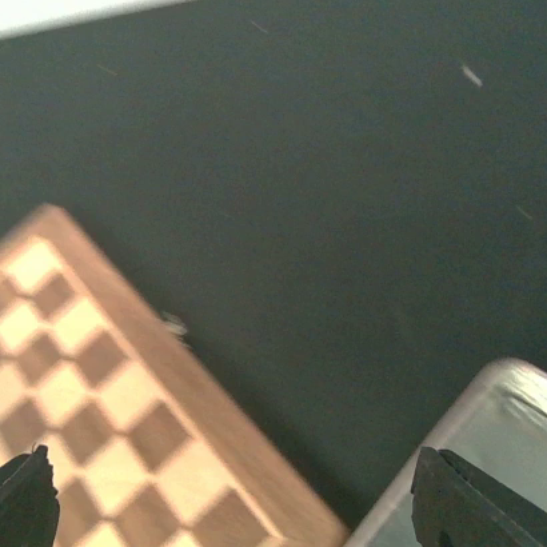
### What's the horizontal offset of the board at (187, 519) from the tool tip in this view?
About 2.0 centimeters left, I think.

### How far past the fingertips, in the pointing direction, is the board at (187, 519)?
Estimated 10.7 centimeters.

